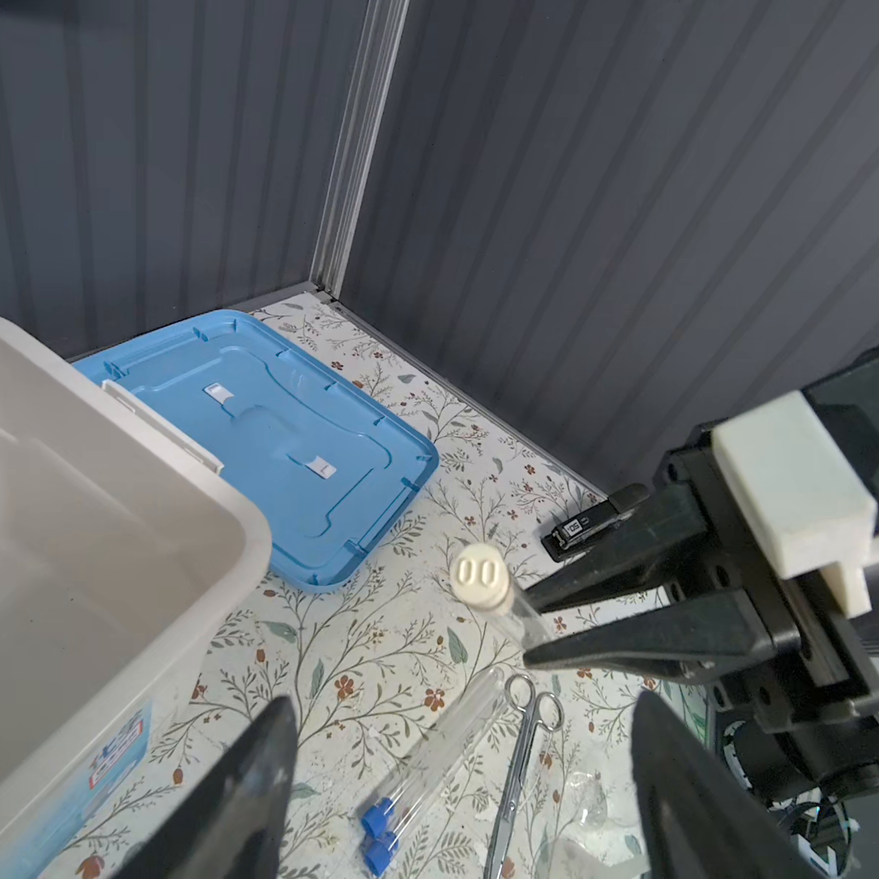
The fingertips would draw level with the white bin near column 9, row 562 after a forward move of 22 cm.
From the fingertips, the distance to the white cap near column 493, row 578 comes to 4 cm.
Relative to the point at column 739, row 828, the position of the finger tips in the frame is higher.
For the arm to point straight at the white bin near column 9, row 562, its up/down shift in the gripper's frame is 14 cm down.
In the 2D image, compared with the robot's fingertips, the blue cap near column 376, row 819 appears lower.
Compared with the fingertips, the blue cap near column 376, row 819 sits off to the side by 5 cm left.
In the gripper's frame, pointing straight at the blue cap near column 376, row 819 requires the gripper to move down.
